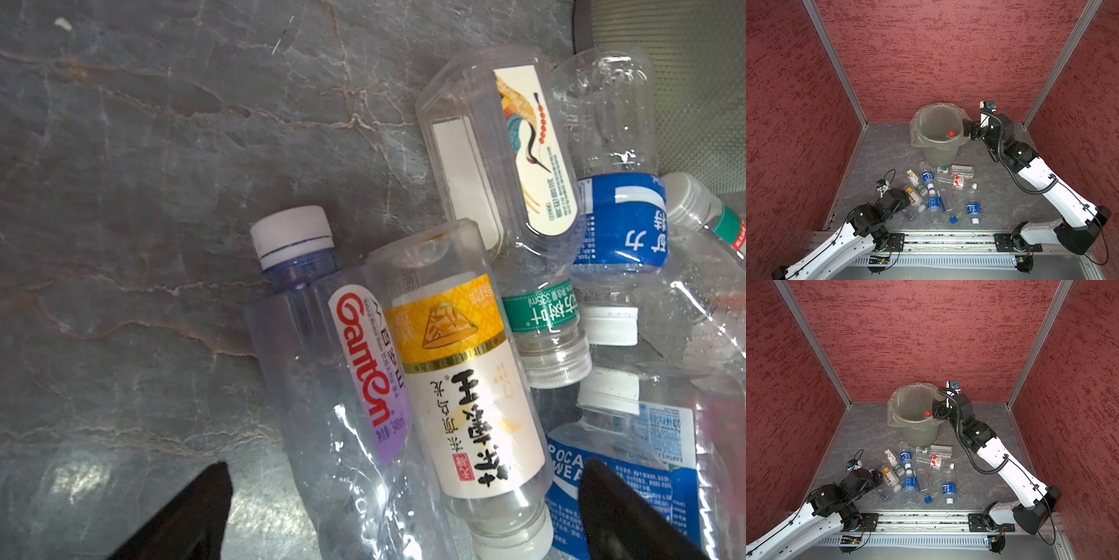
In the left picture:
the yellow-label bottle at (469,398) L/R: right
